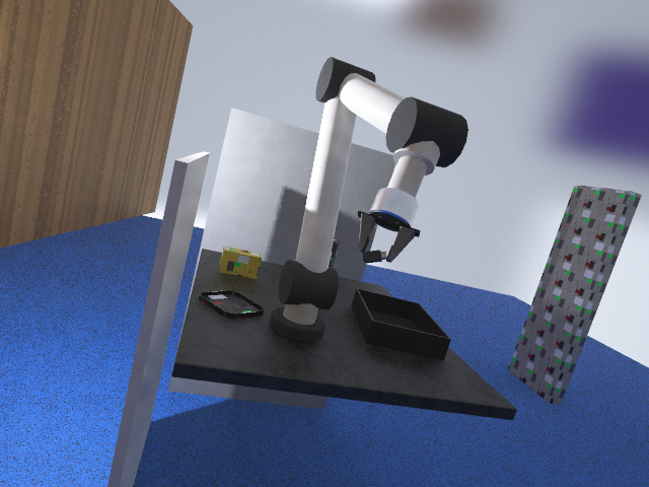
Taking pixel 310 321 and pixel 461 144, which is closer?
pixel 461 144

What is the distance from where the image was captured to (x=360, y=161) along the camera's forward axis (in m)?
1.95

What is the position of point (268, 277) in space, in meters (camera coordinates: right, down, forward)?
(-0.192, 0.116, 1.471)

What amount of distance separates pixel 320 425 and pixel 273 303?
3.545 ft

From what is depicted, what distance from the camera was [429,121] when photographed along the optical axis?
77.5 cm

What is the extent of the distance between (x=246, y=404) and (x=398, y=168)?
1.63m

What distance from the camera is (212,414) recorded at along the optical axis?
1.90 meters

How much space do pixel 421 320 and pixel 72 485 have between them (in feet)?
3.99

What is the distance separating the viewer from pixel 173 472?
4.999 feet

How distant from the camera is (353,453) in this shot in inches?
74.91

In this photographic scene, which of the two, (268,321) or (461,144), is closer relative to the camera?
(461,144)

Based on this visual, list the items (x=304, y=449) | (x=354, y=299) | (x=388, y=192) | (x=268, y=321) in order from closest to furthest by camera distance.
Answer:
1. (x=388, y=192)
2. (x=268, y=321)
3. (x=354, y=299)
4. (x=304, y=449)

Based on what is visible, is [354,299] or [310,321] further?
[354,299]

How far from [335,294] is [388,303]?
432mm

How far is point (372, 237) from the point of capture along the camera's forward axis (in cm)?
203.8

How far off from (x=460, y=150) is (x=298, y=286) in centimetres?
45.2

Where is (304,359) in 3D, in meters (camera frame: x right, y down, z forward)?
(-0.042, 0.248, 0.923)

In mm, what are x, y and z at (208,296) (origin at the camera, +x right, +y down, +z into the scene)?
(-304, 139, 1129)

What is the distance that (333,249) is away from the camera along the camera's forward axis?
4.543ft

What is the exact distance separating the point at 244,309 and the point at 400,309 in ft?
1.79

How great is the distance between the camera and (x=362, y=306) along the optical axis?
1244 mm

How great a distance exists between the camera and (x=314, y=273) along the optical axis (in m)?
1.01

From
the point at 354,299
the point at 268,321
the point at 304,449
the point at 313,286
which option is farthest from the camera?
the point at 304,449
